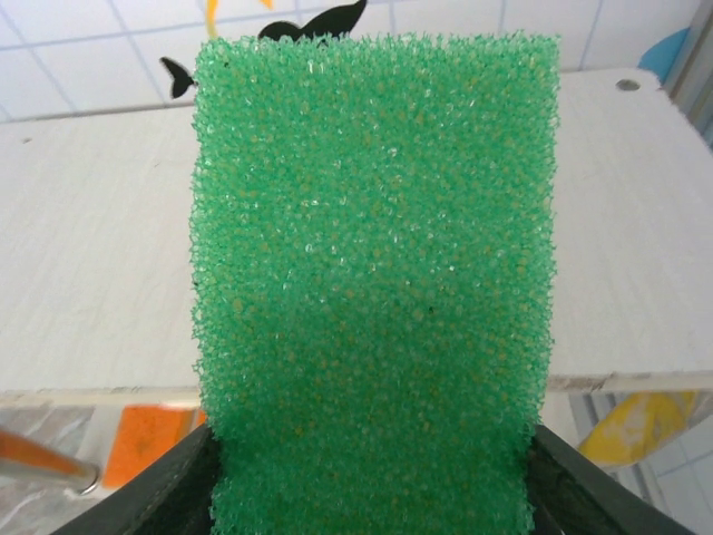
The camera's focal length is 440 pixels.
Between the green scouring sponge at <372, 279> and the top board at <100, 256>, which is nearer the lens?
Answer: the green scouring sponge
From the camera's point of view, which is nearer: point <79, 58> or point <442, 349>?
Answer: point <442, 349>
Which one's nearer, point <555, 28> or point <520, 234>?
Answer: point <520, 234>
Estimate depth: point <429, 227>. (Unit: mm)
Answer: approx. 76 mm
